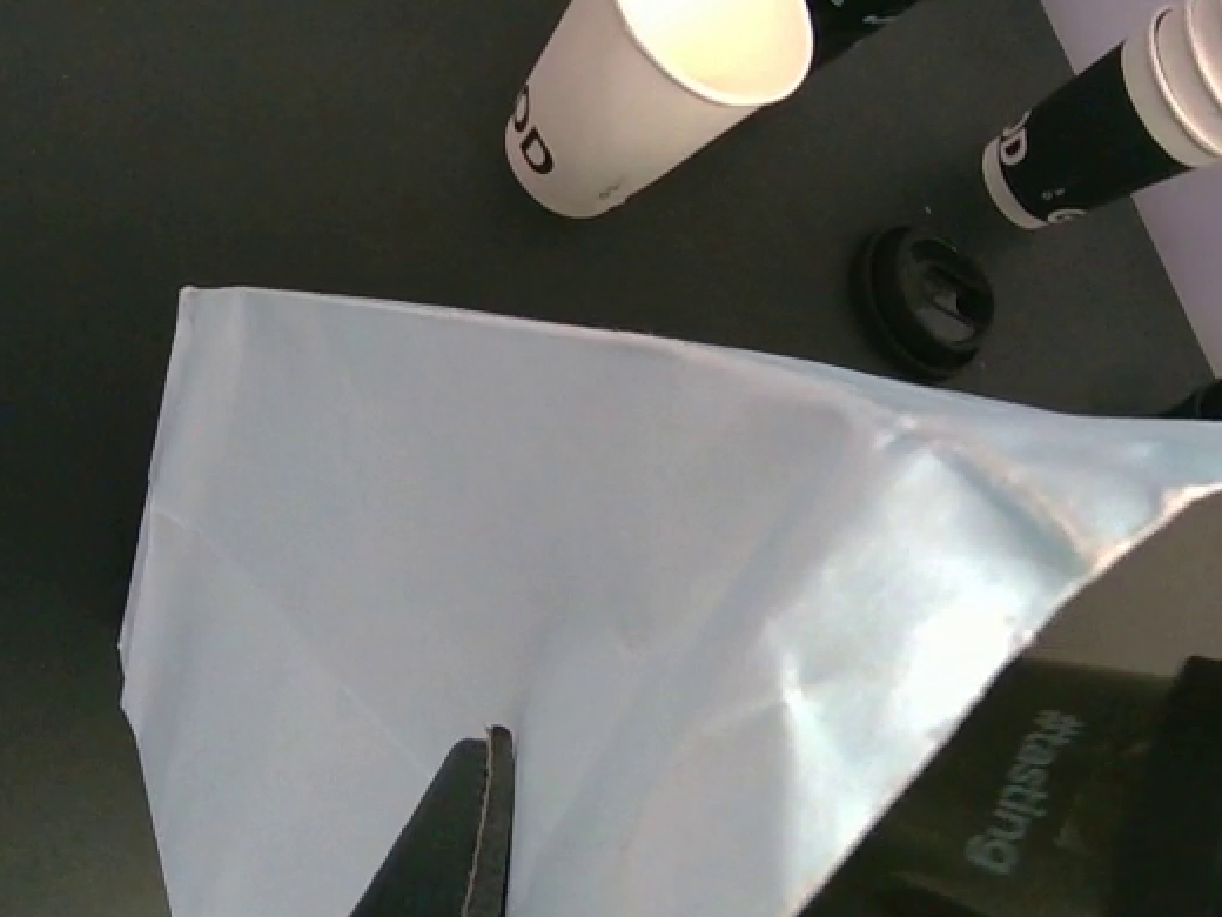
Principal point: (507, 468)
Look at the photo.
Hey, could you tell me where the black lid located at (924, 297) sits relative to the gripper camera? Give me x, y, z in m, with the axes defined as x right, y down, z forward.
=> 0.216, -0.088, 0.476
